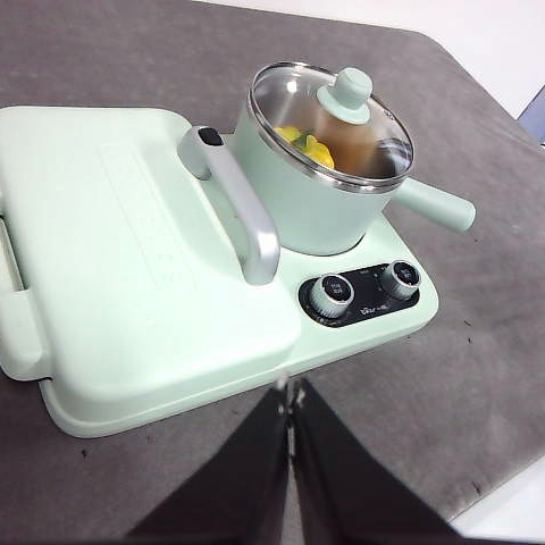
Q: How long is the lid near (319,116) from one end to the other?
A: 15.2cm
Q: For this image, determine the depth of the lid near (319,116).
A: 43.1cm
